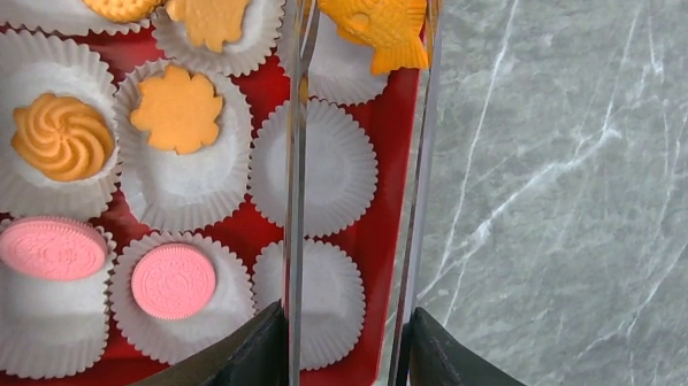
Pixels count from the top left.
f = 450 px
A point one quarter of the way from the orange fish-shaped cookie at [380, 16] toward the tan-orange cookie at [180, 108] lies on which side of the orange fish-shaped cookie at [380, 16], right or left?
Answer: left
If this image were mirrored top-to-bottom, would the tan-orange cookie at [180, 108] then be to the right or left of the orange fish-shaped cookie at [380, 16]?
Answer: left
